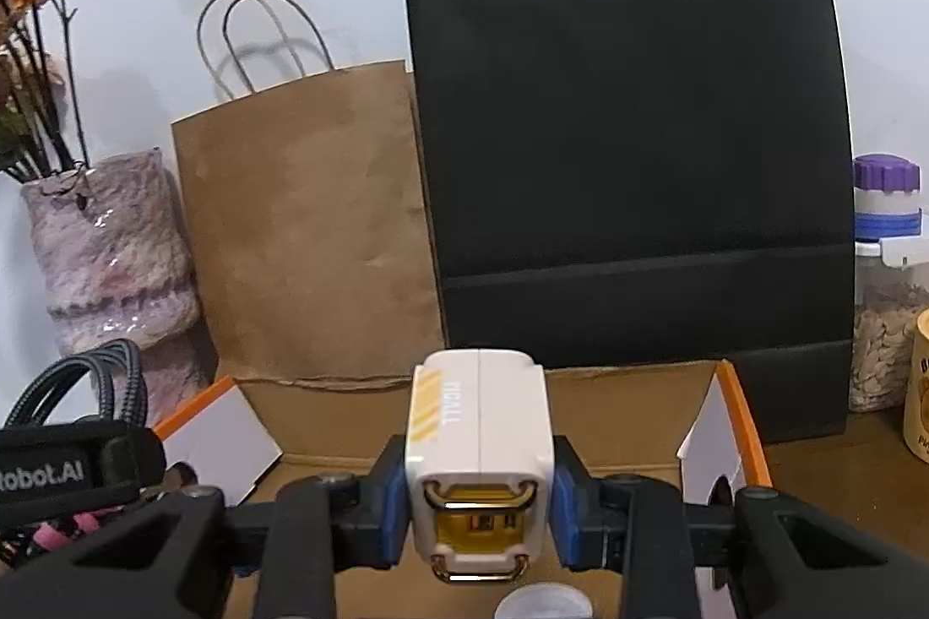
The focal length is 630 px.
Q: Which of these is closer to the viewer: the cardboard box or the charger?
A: The charger.
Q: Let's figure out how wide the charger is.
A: 3.0 cm.
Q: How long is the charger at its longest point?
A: 5.5 cm.
